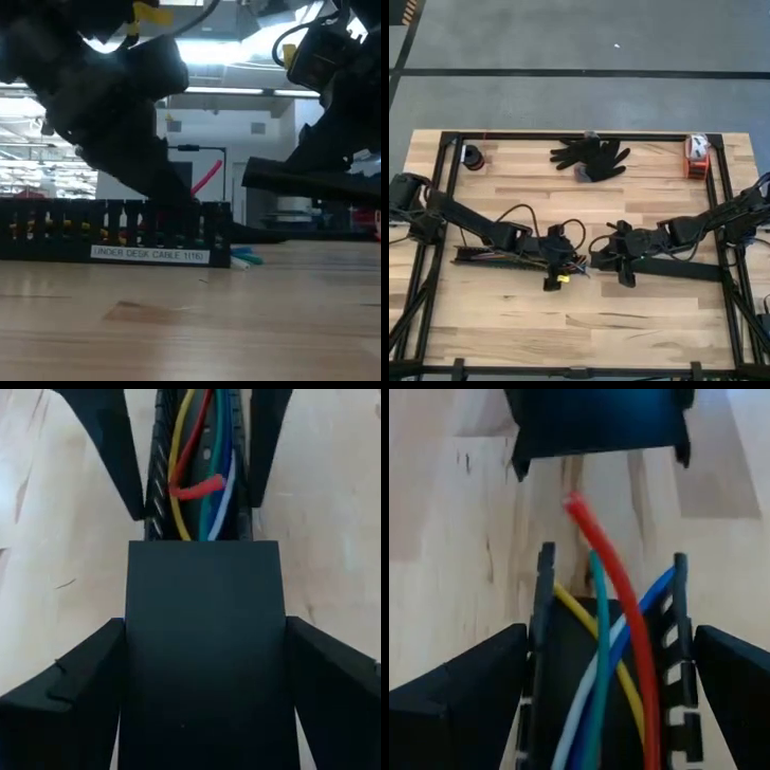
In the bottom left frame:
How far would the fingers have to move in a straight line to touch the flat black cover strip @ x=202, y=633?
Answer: approx. 13 millimetres
